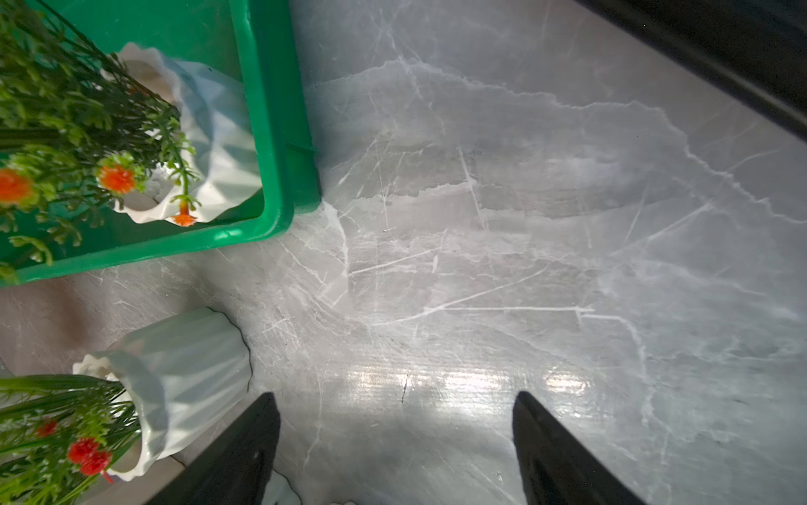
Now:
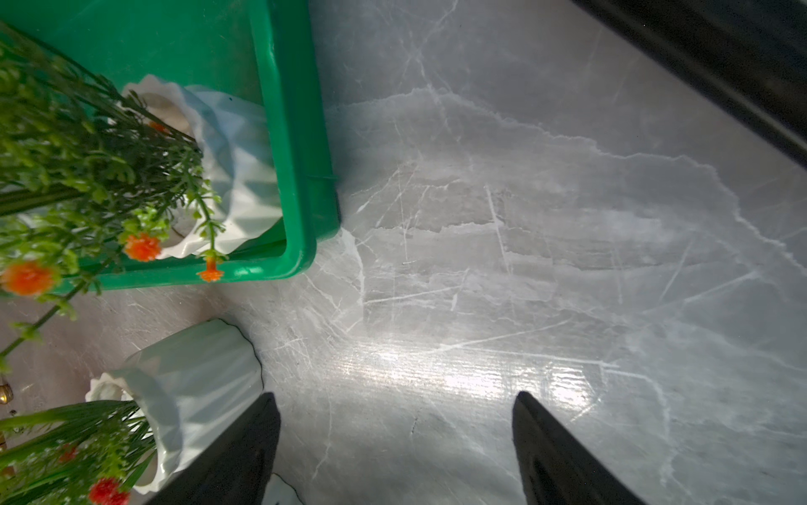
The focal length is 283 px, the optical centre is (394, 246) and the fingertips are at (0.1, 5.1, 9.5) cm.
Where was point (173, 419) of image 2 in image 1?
[158, 398]
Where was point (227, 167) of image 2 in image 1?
[205, 128]
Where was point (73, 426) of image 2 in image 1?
[54, 399]
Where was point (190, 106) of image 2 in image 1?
[169, 68]
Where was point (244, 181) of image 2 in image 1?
[223, 144]
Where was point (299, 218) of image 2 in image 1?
[276, 176]
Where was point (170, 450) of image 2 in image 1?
[155, 429]
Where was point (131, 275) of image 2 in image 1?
[114, 253]
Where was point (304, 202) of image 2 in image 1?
[281, 163]
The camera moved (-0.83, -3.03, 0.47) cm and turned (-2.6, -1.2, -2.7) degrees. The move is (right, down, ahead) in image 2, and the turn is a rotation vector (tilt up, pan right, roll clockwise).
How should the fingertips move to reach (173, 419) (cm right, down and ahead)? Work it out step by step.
In image 1: (158, 398)
Lens distortion: small
Corrected for the turn = (158, 398) rotated by (2.6, 1.2, 2.7) degrees = (167, 369)
Disparity in y = 369 - 419 = -50 px
Pixels from centre = 369 - 246 = 123 px
Depth = (focal length × move down - pixels from centre × move ahead) / disparity = (283 × (-3.03) - 123 × 0.47) / (-50) = (-857.49 - 57.81) / (-50) = -915.3 / (-50) = 18.3 cm
Right of the camera ≈ -14.3 cm
Down from the camera ≈ 10.5 cm
From the fingertips = (right, down, depth) - fingertips = (-14.3, 10.5, 18.3) - (0.1, 5.1, 9.5) = (-14.4, 5.4, 8.8) cm
If I closed now, would that point be between the fingertips? no
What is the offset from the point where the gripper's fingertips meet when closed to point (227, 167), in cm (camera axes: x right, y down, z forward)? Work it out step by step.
In image 1: (205, 128)
Lens distortion: small
Corrected for the turn = (205, 128) rotated by (2.6, 1.2, 2.7) degrees = (216, 106)
Disparity in y = 106 - 167 = -61 px
Pixels from centre = 106 - 246 = -140 px
Depth = (focal length × move down - pixels from centre × move ahead) / disparity = (283 × (-3.03) - (-140) × 0.47) / (-61) = (-857.49 - (-65.8)) / (-61) = -791.69 / (-61) = 13.0 cm
Right of the camera ≈ -7.7 cm
Down from the camera ≈ -3.4 cm
From the fingertips = (right, down, depth) - fingertips = (-7.7, -3.4, 13.0) - (0.1, 5.1, 9.5) = (-7.8, -8.5, 3.5) cm
If I closed now, would that point be between the fingertips? no
